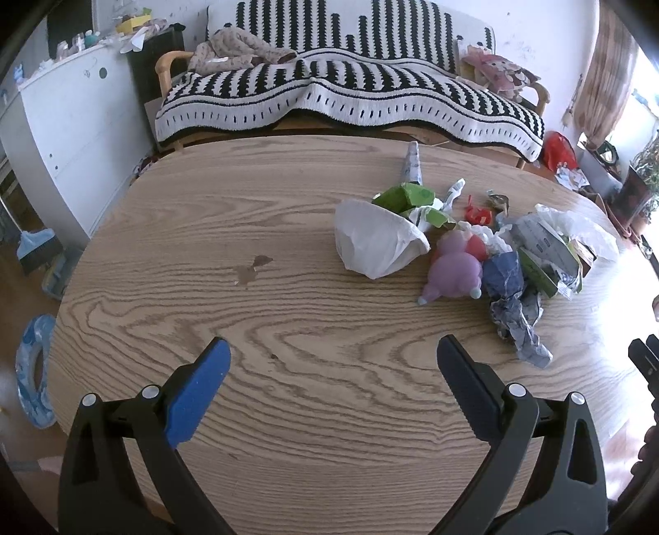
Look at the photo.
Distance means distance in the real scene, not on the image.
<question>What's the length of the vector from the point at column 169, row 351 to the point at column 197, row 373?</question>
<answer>148 mm</answer>
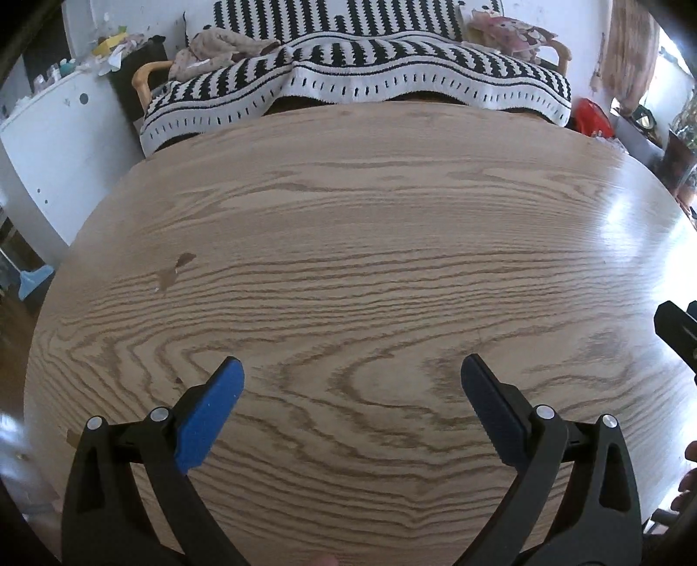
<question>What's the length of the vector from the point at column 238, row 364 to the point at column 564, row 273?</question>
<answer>213 mm</answer>
